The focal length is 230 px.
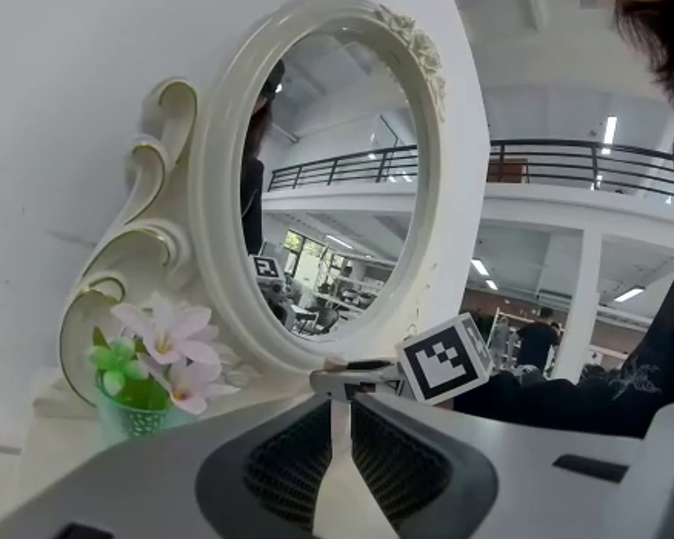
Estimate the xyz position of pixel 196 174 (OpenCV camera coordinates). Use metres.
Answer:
(-0.121, -0.082, 0.178)

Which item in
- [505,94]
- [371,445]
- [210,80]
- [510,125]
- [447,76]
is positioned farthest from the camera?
[510,125]

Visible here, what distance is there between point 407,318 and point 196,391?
466mm

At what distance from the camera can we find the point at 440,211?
540 millimetres

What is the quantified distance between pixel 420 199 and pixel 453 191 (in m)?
0.155

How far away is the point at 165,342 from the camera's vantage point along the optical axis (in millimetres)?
124

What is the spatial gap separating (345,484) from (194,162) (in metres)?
0.436

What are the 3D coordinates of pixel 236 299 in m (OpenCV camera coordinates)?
(-0.102, 0.030, 0.224)

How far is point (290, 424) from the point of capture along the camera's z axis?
0.078 meters

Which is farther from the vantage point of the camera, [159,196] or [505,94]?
[505,94]

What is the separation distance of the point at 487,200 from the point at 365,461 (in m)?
3.317

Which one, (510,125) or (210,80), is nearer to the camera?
(210,80)

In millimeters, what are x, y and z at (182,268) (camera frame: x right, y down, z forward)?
(-138, -2, 188)

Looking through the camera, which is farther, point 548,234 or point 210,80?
point 548,234

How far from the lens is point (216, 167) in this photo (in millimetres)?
188

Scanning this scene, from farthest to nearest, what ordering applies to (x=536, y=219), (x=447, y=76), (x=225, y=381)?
(x=536, y=219) → (x=447, y=76) → (x=225, y=381)

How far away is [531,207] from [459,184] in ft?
8.510

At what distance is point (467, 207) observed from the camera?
0.765 meters

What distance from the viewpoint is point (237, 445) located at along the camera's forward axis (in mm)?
61

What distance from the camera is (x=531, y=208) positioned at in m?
2.246

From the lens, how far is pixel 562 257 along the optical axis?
247.7 cm

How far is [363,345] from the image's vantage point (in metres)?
0.410

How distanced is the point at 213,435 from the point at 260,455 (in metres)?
0.019
